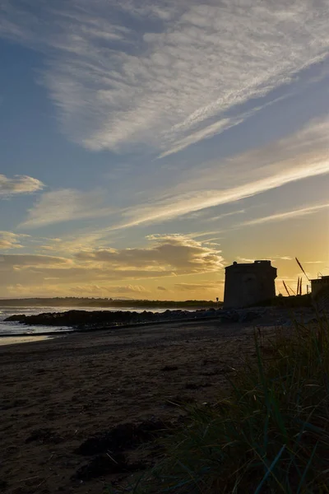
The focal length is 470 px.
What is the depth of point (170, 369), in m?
8.195
